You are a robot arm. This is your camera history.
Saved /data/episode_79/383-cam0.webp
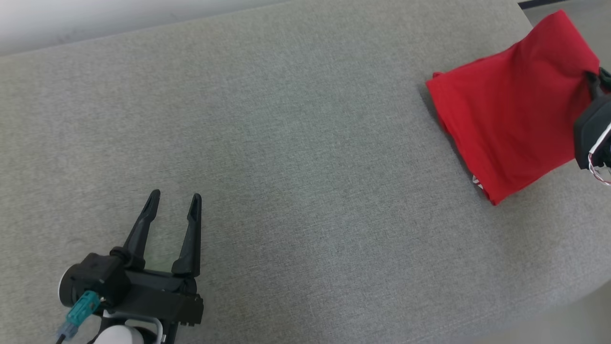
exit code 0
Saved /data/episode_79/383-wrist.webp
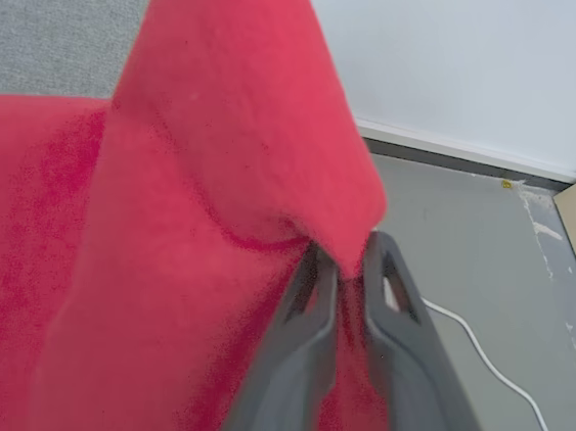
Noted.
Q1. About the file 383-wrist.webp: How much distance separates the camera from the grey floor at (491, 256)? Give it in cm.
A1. Approximately 85.4 cm

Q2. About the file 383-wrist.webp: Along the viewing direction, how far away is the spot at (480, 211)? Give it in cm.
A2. Approximately 90.4 cm

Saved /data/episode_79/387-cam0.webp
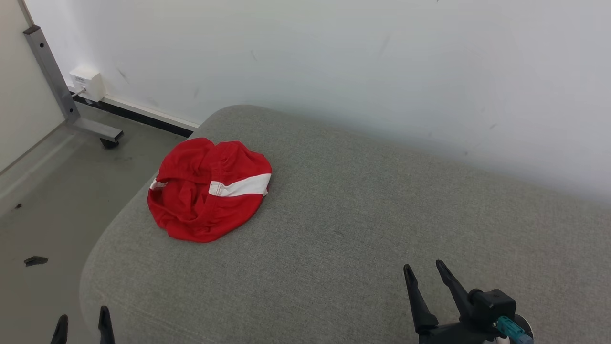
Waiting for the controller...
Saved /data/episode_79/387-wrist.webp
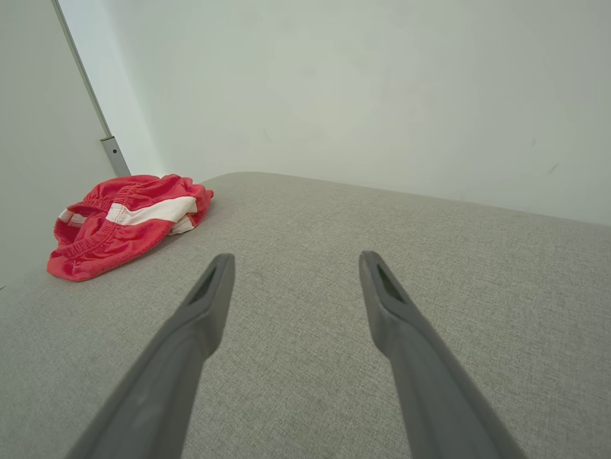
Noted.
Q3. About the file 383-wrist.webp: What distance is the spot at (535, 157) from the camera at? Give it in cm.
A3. Approximately 89.8 cm

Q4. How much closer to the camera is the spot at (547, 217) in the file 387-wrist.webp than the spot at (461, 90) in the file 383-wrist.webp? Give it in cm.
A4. 39.9 cm

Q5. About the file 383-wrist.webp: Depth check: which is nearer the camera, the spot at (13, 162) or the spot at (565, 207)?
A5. The spot at (13, 162)

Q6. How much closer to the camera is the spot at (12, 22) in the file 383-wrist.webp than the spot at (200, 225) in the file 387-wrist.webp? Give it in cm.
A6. 13.3 cm

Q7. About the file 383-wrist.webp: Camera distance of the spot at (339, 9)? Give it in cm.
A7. Approximately 58.2 cm

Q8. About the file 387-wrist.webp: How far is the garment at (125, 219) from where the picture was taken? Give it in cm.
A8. Approximately 38.9 cm

